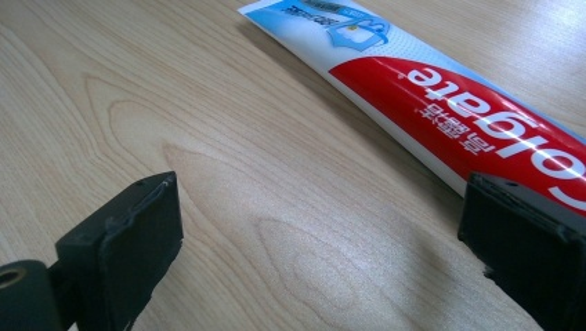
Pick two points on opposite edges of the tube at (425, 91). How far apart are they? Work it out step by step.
True span: about 3.7 cm
Opposite edges: (396, 140), (446, 57)
Span in the image = sqrt((446 - 396)^2 + (140 - 57)^2) = 97 px
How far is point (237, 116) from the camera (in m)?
0.14
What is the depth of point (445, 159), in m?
0.11
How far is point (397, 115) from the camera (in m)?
0.12
